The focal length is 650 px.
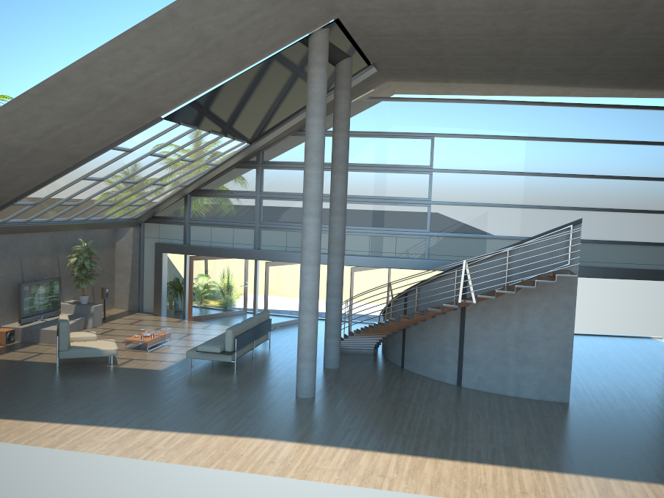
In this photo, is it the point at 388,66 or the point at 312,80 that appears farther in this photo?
the point at 388,66

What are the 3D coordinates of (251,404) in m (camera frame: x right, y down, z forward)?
(-1.47, 2.85, 11.93)

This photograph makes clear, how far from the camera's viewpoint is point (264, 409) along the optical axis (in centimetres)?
1162

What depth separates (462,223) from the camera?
707 inches

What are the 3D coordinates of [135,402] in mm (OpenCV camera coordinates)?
(-3547, 2772, 11787)

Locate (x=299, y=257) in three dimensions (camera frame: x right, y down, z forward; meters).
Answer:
(-0.94, 0.25, 18.57)

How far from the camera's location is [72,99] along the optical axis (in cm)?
1018

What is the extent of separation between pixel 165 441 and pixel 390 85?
12.1 meters

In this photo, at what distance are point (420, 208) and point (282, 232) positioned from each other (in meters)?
4.05

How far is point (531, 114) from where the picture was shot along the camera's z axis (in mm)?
17665

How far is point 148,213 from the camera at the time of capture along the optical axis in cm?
1974

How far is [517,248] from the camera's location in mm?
11514

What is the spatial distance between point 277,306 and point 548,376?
28.7ft

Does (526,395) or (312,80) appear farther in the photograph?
(526,395)

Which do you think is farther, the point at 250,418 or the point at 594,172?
the point at 594,172

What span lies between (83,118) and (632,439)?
421 inches

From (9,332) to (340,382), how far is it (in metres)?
8.38

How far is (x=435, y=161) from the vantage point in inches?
706

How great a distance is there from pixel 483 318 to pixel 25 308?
11.3m

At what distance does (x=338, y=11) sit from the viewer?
11.5 metres

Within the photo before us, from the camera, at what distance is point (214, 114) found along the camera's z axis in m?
13.8

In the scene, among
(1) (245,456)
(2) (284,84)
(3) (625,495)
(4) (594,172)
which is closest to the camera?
(3) (625,495)

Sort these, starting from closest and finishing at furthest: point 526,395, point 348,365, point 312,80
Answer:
point 312,80 → point 526,395 → point 348,365
